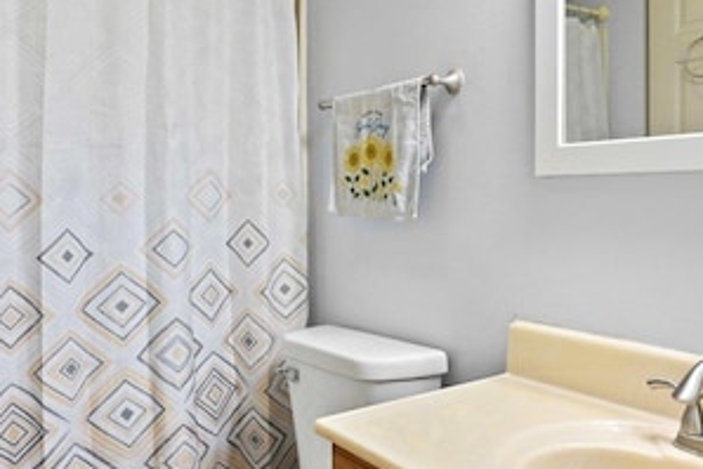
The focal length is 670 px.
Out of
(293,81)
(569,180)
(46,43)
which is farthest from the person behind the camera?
(293,81)

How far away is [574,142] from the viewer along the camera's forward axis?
3.96 ft

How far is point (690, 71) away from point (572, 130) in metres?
0.22

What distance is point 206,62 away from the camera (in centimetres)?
182

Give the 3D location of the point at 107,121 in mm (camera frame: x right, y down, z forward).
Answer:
(-597, -272, 1672)

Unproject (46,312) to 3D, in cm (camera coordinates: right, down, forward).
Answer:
(-72, 19, 158)

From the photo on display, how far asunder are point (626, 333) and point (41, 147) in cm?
133

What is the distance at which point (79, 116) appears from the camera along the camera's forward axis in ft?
5.39

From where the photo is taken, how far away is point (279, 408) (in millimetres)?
1901

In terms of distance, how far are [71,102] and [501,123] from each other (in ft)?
3.32

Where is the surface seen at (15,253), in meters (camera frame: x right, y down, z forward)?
(-0.78, 0.05, 1.56)

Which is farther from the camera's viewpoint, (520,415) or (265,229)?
(265,229)

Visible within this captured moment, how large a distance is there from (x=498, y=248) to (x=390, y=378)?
350mm

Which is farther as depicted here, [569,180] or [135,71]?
[135,71]

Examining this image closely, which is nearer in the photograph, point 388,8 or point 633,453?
point 633,453

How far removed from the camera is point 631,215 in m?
1.12

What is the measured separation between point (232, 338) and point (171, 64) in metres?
0.73

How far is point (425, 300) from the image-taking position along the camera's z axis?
1.54 meters

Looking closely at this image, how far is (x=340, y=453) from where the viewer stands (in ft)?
3.23

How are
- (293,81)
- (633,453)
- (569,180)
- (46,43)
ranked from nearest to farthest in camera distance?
1. (633,453)
2. (569,180)
3. (46,43)
4. (293,81)

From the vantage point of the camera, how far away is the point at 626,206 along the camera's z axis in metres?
1.13

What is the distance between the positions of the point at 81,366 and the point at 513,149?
113 centimetres

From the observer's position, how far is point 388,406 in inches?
41.9
